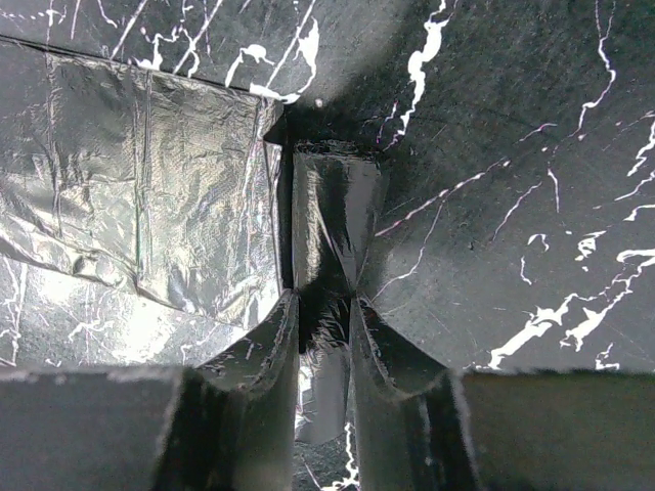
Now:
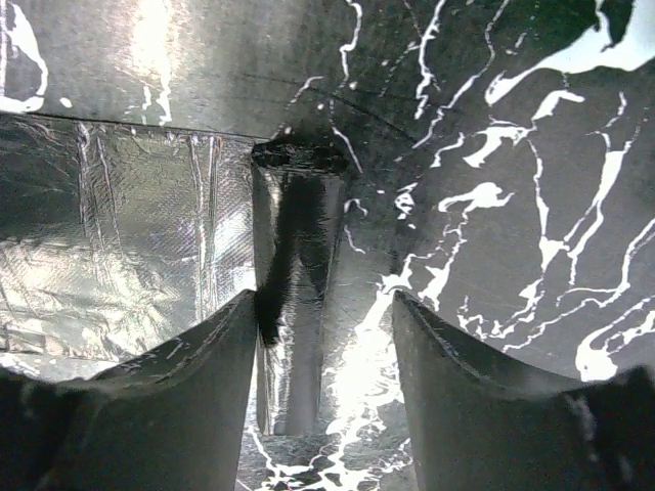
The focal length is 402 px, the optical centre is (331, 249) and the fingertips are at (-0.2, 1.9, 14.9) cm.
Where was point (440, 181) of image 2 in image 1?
[627, 234]
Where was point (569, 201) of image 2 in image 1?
out of view
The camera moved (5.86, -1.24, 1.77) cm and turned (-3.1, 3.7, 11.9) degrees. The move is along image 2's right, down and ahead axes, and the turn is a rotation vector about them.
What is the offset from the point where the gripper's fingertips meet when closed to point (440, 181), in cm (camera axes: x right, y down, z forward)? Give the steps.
In image 1: (627, 234)
Lens distortion: small
Corrected for the turn = (627, 234) rotated by (3.1, -3.7, -11.9) degrees = (580, 157)
Shift in x = 580 − 440 = 140 px
Pixels from centre = 580 − 331 = 249 px
Depth = (focal length × move right − pixels from centre × move ahead) / shift = (402 × 5.86 − 249 × 1.77) / 140 = (2355.72 − 440.73) / 140 = 1914.99 / 140 = 13.7 cm
Right of the camera = (x − centre x) × depth / focal length = (440 − 331) × 13.7 / 402 = 3.7 cm
Down from the camera = (y − centre y) × depth / focal length = (181 − 249) × 13.7 / 402 = -2.3 cm
From the fingertips = (right, down, depth) − fingertips = (3.7, -2.3, 13.7) − (-0.2, 1.9, 14.9) = (3.9, -4.2, -1.2) cm
Would closing now pinch that exact spot? no
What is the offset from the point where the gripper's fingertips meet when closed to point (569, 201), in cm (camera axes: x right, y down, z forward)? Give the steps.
In image 1: out of view, so can't triangulate
Estimated depth ≈ 13.4 cm
Right of the camera = (x − centre x) × depth / focal length = (569 − 331) × 13.4 / 402 = 7.9 cm
Down from the camera = (y − centre y) × depth / focal length = (201 − 249) × 13.4 / 402 = -1.6 cm
From the fingertips = (right, down, depth) − fingertips = (7.9, -1.6, 13.4) − (-0.2, 1.9, 14.9) = (8.1, -3.5, -1.5) cm
Would closing now pinch that exact spot? no
